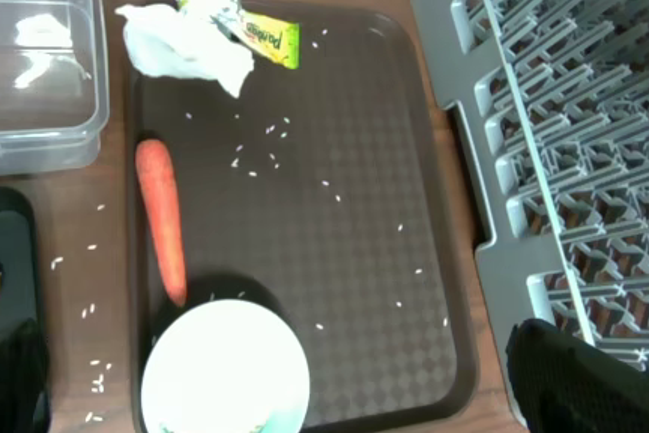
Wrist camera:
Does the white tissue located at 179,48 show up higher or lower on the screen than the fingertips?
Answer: Higher.
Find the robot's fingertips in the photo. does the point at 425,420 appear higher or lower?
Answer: Lower.
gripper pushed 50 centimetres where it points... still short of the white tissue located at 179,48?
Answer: No.
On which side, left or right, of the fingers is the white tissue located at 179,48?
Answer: Left.
